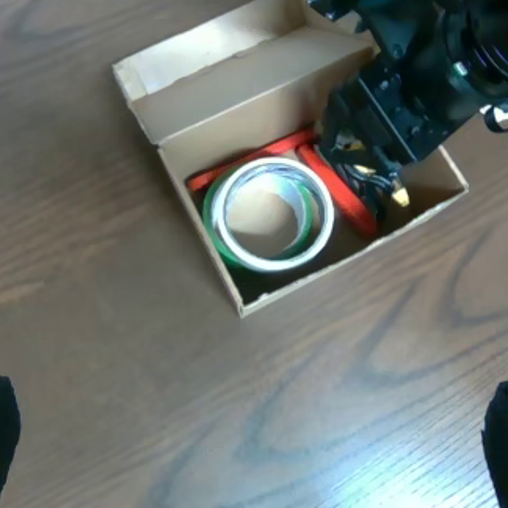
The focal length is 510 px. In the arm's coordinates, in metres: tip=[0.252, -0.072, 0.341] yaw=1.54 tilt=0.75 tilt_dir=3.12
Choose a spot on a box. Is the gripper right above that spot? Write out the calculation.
Box: pixel (232, 83)
Spot straight below the gripper: (246, 386)
Error right in the image ≈ -0.014 m
Error up in the image ≈ 0.246 m
Image right, in the arm's axes = (cos(yaw), sin(yaw)) = (cos(1.54), sin(1.54)) = (0.031, 1.000)
Image up, in the arm's axes = (-sin(yaw), cos(yaw)) = (-1.000, 0.031)
Move = error right * image right + error up * image up = -0.014 * (0.031, 1.000) + 0.246 * (-1.000, 0.031) = (-0.246, -0.006) m
Target = tip + move = (0.252, -0.072) + (-0.246, -0.006) = (0.006, -0.078) m
Length of the move = sqrt((-0.246)^2 + (-0.006)^2) = 0.246 m
Lined up (within 0.02 m)? 0.246 >= 0.02, so no
